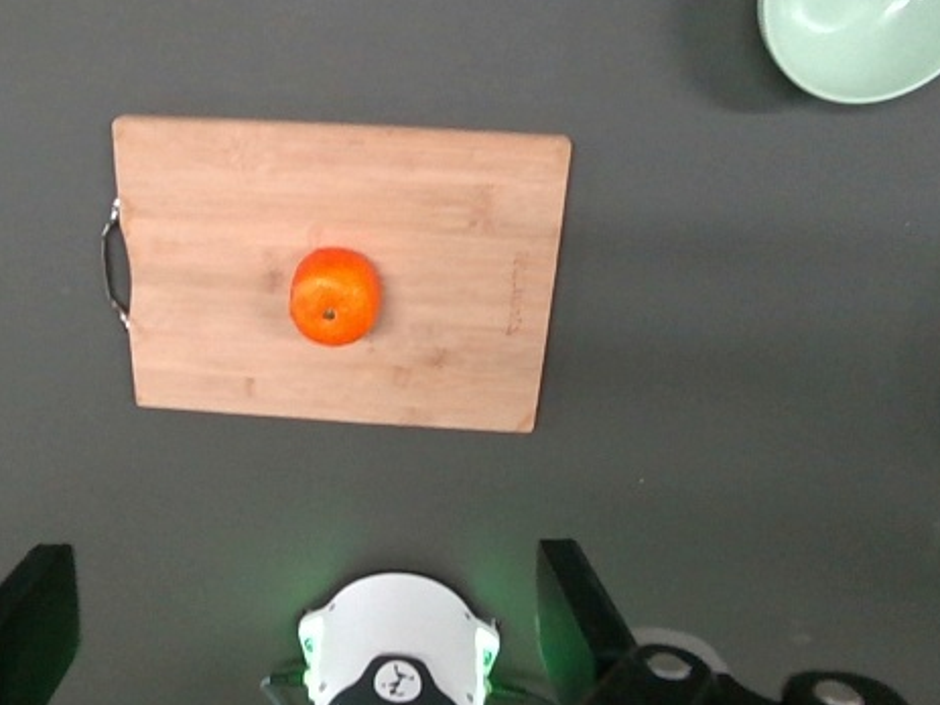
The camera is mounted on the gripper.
Pointing the TCP at the orange means moving it in the image up.
Looking down the gripper's axis, the fingertips are behind the orange by 15.3 inches.
